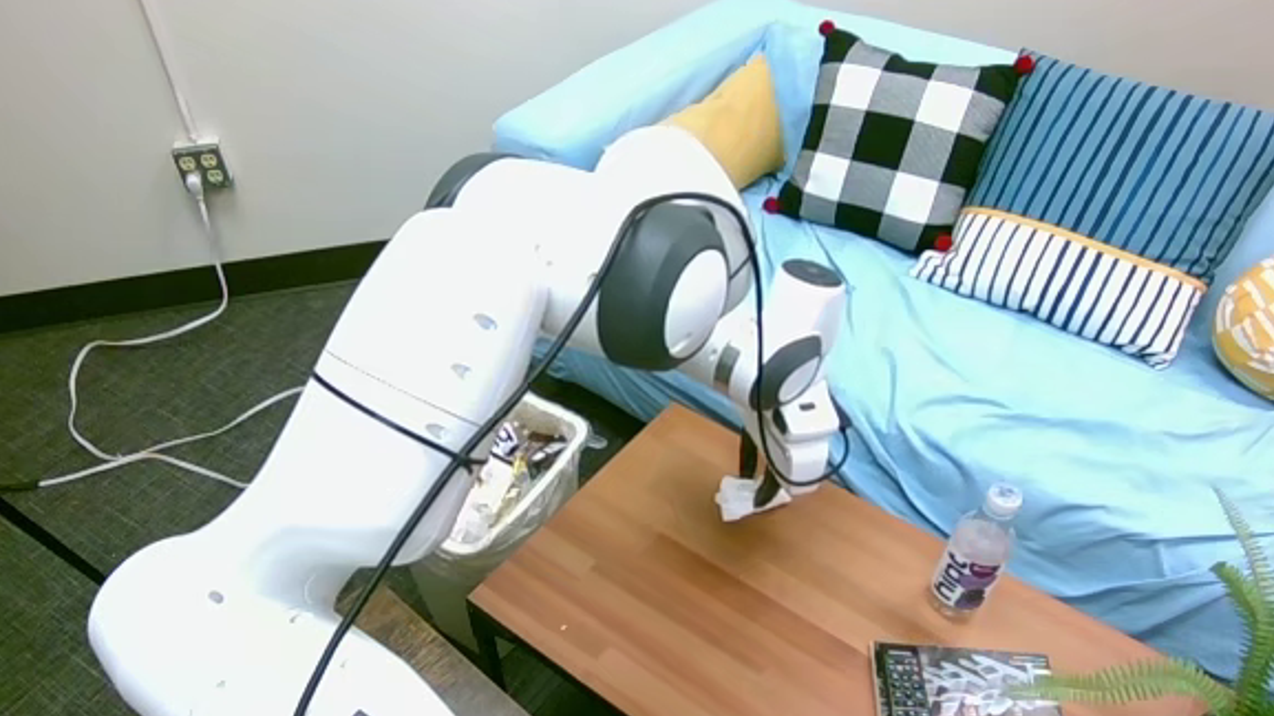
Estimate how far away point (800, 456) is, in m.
0.979
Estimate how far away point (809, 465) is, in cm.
98.8
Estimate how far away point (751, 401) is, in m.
0.886
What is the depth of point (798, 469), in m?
0.987
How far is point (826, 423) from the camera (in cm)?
97.2
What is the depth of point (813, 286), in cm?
89.1
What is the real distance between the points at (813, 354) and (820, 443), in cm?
13.5
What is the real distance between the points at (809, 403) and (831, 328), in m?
0.096
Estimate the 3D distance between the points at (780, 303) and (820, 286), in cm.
4.5
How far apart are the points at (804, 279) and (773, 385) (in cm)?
12.0
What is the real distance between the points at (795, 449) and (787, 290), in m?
0.186
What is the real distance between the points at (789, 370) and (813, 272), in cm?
11.8
